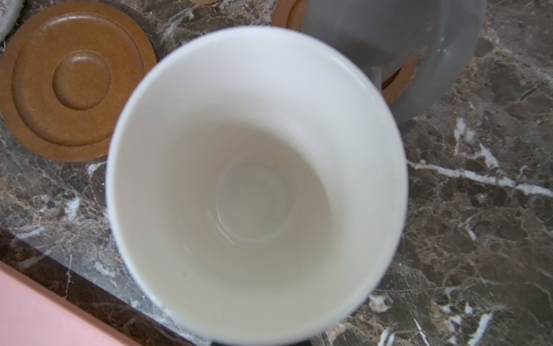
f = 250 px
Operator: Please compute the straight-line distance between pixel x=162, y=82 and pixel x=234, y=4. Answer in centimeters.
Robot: About 15.7 centimeters.
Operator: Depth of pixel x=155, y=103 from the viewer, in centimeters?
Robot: Close to 7.0 centimeters.
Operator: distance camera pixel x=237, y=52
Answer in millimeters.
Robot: The camera is 73 millimeters from pixel x=237, y=52.
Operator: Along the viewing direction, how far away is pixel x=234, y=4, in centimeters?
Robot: I'd estimate 19.1 centimeters.
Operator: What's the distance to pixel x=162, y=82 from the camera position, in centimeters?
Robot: 6.8 centimeters or so.
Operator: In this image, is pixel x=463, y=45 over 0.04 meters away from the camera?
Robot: Yep.
